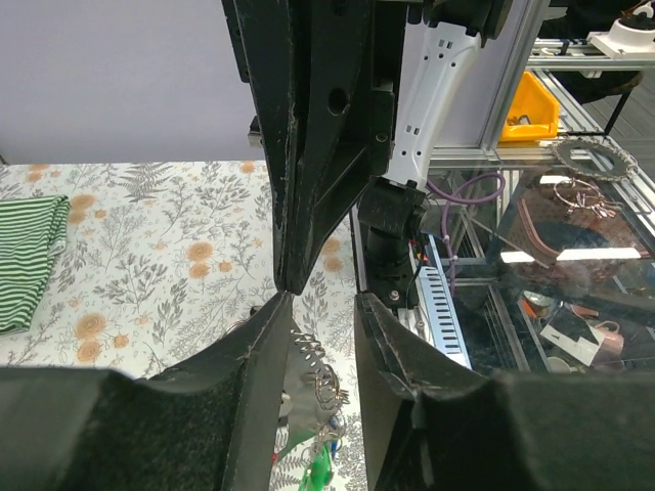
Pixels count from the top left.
From the viewpoint of this photo, the spot at (467, 445) is 4cm away.
From the camera's viewpoint, the closer of the spot at (590, 146) and the spot at (31, 268) is the spot at (31, 268).
The Euclidean distance from the spot at (129, 260) to the spot at (467, 445) measures 66cm.
As far as I can tell, the spot at (554, 227) is 68cm from the camera.
Seen from the camera, the spot at (419, 152) lies at a depth of 50cm.
The depth of the spot at (191, 215) is 68cm.
The camera depth at the spot at (129, 260) is 61cm.
